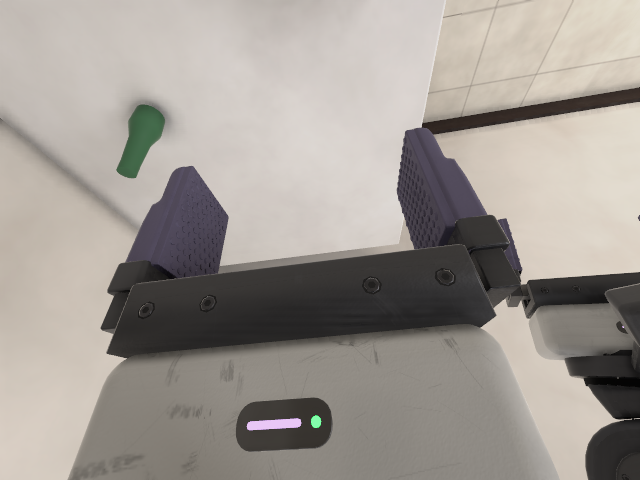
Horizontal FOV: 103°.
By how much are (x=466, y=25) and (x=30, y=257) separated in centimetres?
159.6

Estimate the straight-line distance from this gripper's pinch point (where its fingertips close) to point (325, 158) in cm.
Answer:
48.2

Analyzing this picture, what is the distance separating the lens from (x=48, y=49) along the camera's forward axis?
0.390m

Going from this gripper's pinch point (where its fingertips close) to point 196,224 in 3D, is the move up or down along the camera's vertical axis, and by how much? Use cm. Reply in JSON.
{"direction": "down", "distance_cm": 2.3}

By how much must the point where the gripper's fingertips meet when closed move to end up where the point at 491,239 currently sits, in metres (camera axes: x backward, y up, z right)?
(0.056, -0.030, 0.056)

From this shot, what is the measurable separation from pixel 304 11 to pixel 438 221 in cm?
43.8

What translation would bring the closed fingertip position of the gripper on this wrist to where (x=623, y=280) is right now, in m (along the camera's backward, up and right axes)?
(-0.047, -0.058, 0.216)

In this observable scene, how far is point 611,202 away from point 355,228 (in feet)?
3.423

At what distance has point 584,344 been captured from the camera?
0.170m

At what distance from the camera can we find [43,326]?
19.48 inches

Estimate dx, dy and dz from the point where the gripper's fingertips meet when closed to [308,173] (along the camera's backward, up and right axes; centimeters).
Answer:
(-48.8, 13.1, -2.0)

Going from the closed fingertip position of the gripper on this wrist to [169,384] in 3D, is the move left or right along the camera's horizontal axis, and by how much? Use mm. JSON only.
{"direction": "left", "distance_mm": 25}

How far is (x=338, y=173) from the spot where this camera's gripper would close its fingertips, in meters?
0.513

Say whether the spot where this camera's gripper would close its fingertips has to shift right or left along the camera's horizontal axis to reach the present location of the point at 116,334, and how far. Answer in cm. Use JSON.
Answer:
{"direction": "left", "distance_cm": 4.5}

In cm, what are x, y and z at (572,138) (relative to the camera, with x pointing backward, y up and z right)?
(-120.8, 48.2, 119.9)

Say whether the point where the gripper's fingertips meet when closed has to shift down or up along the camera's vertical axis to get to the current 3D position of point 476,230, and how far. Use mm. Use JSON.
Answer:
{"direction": "down", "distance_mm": 27}

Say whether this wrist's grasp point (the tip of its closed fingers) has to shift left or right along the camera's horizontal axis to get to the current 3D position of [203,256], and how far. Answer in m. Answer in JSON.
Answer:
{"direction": "left", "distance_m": 0.044}

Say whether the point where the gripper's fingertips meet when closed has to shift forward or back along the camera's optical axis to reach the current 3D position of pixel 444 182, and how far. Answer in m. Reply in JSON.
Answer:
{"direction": "back", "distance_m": 0.041}

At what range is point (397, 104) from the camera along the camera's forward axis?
1.605ft

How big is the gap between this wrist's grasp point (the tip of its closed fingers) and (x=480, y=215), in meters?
0.079
